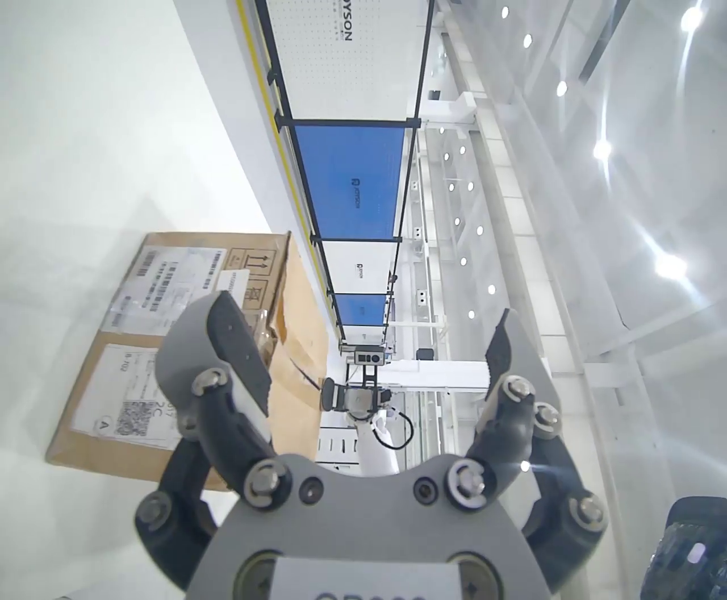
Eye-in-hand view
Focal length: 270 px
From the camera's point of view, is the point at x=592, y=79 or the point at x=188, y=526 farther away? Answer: the point at x=592, y=79
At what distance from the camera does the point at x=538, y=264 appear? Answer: approx. 5.11m
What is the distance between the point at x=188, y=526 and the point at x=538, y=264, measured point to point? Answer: approx. 6.03m
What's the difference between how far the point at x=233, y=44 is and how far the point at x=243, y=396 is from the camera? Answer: approx. 1.42m
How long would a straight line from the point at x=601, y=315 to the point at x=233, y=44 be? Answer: approx. 5.65m
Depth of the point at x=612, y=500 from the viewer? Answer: approx. 3.88m
